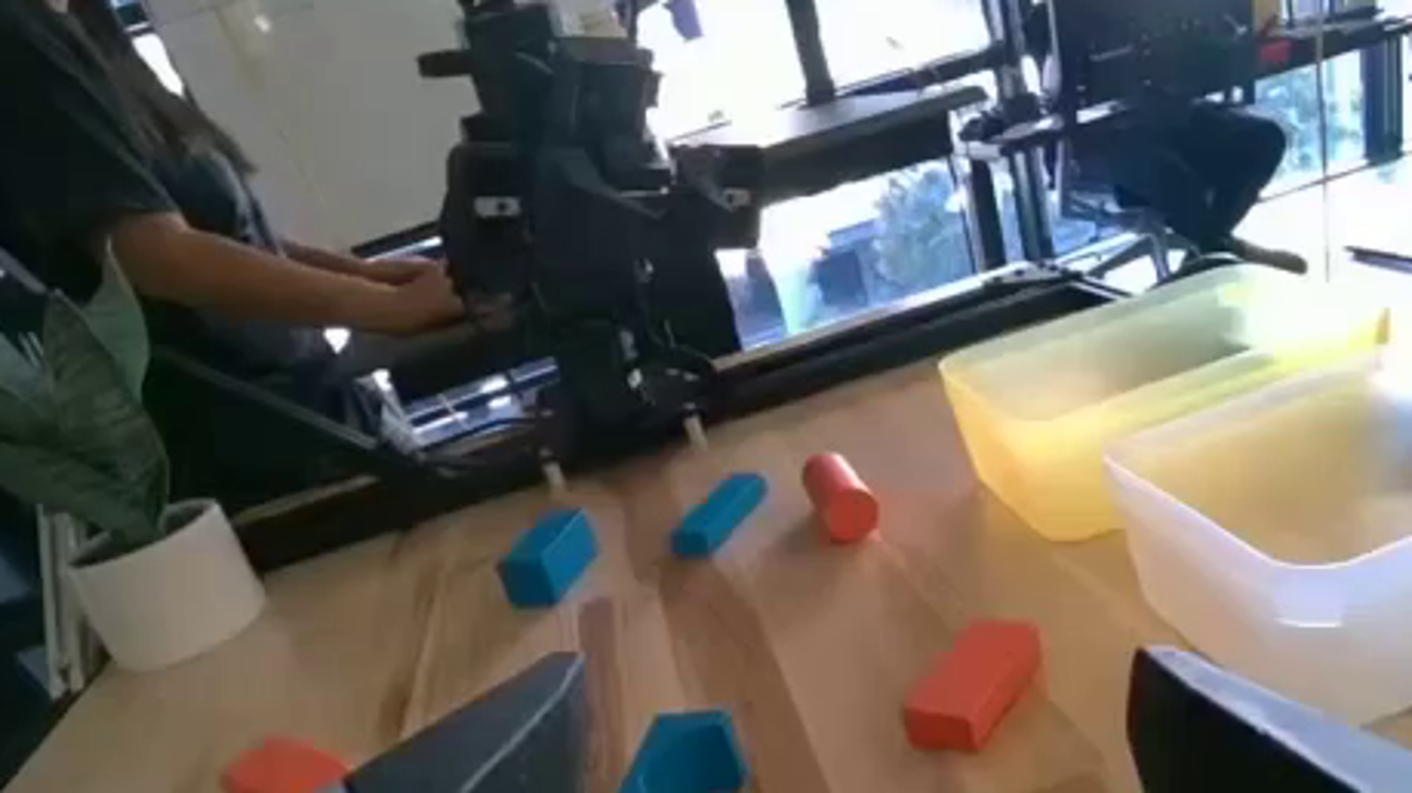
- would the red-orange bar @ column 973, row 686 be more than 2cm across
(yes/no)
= Yes
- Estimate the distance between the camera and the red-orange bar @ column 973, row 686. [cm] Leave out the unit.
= 36.5
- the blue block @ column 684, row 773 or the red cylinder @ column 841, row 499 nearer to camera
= blue block
